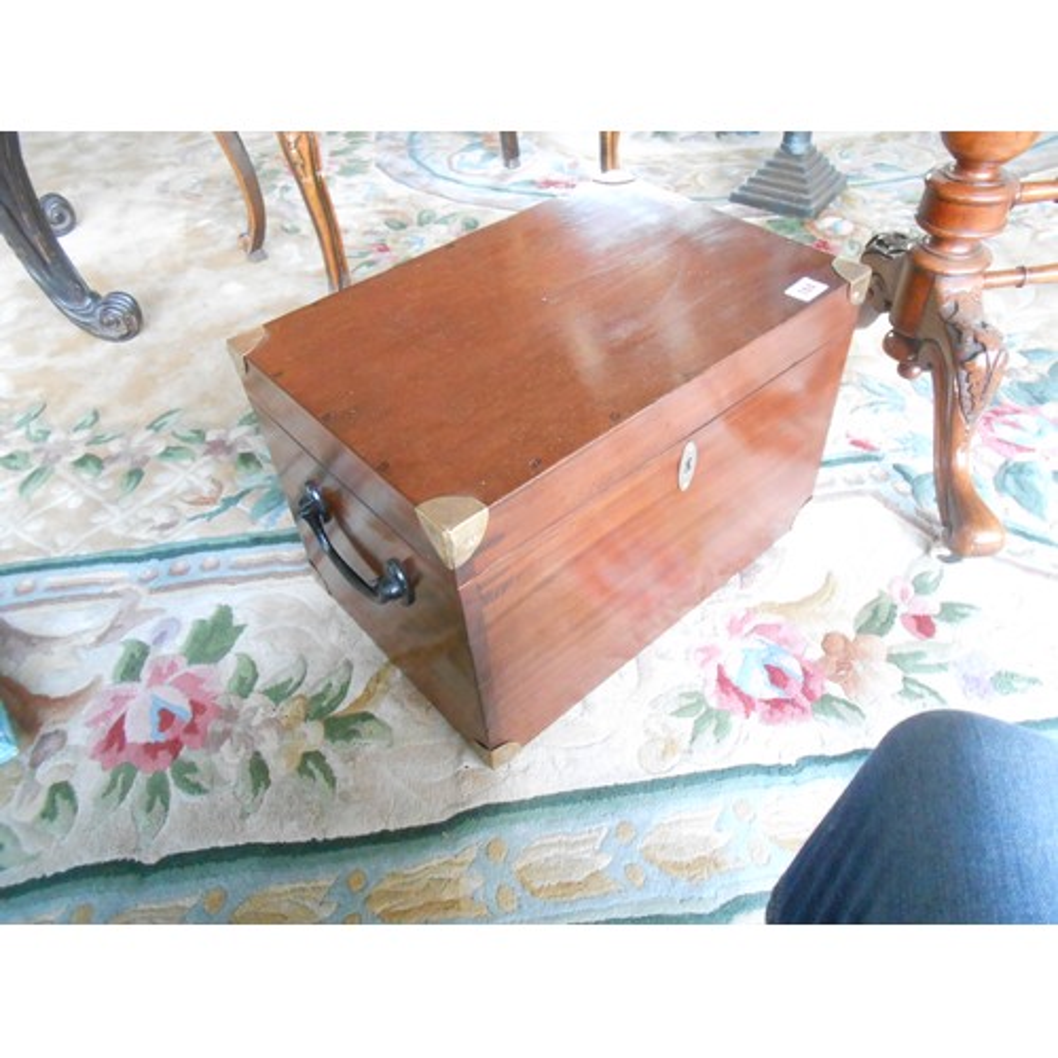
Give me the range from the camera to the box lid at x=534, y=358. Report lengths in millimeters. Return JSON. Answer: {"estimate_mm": 745}
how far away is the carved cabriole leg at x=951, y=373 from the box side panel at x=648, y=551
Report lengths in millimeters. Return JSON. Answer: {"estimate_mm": 342}
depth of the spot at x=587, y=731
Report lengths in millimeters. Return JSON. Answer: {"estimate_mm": 851}
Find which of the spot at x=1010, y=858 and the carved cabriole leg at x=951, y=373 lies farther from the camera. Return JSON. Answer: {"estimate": "carved cabriole leg at x=951, y=373"}
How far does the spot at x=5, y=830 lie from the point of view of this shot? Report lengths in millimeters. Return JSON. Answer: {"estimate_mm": 822}
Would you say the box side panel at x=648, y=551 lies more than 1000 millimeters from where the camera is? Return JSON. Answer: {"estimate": false}
